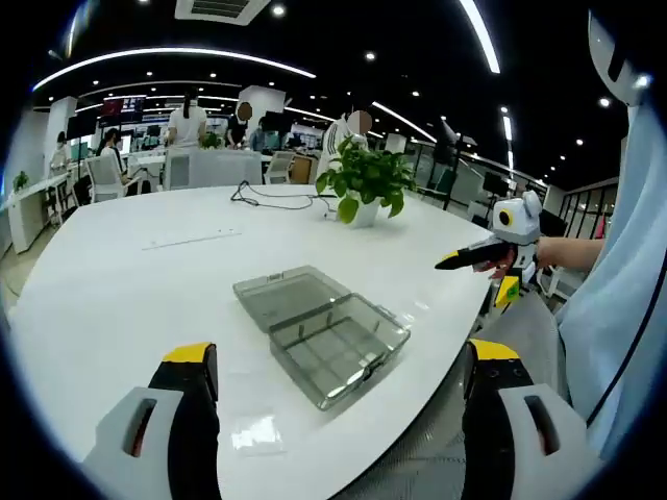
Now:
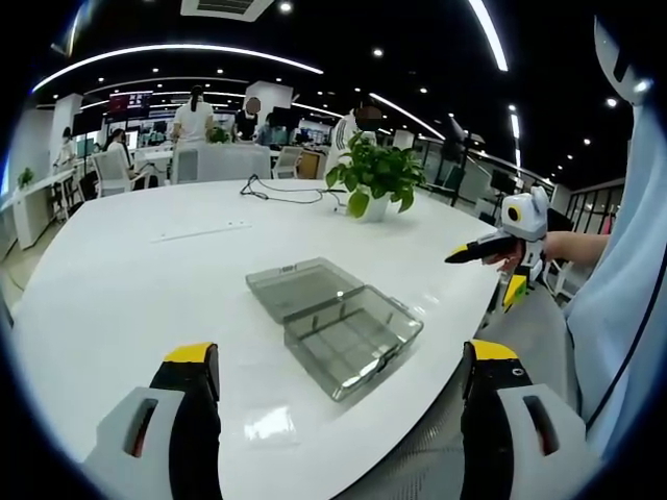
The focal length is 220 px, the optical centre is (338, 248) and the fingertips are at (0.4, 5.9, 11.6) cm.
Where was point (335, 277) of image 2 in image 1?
[322, 285]
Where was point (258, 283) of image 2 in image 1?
[246, 292]
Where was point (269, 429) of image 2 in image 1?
[256, 438]
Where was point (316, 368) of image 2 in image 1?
[301, 377]
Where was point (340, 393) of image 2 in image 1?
[325, 402]
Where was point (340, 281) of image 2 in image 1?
[327, 289]
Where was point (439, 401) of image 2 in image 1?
[425, 412]
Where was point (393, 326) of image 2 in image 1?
[380, 334]
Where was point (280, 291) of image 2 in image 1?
[267, 299]
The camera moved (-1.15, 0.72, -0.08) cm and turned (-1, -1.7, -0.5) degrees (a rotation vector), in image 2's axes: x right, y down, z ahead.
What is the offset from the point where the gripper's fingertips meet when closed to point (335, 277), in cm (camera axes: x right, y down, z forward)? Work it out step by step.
Match in image 1: (322, 285)
Lens distortion: small
Corrected for the turn = (322, 285) rotated by (1, 1.7, 0.5) degrees = (328, 281)
Disparity in x = 328 - 335 = -7 px, too small to triangulate
Depth by eye ~ 38.3 cm
Right of the camera = (x - centre x) * depth / focal length = (335 - 338) * 38.3 / 220 = -0.5 cm
Down from the camera = (y - centre y) * depth / focal length = (277 - 248) * 38.3 / 220 = 5.0 cm
Offset = (right, down, depth) - fingertips = (-0.5, 5.0, 38.3) - (0.4, 5.9, 11.6) = (-0.9, -0.9, 26.7) cm
Between the fingers? no
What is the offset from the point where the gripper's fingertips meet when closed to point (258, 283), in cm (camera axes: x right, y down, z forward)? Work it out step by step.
Match in image 1: (246, 292)
Lens distortion: small
Corrected for the turn = (246, 292) rotated by (1, 1.7, 0.5) degrees = (254, 287)
Disparity in x = 254 - 258 = -4 px, too small to triangulate
Depth by eye ~ 32.6 cm
Right of the camera ~ -12.5 cm
Down from the camera ~ 5.5 cm
Offset = (right, down, depth) - fingertips = (-12.5, 5.5, 32.6) - (0.4, 5.9, 11.6) = (-12.9, -0.4, 21.0) cm
Between the fingers? no
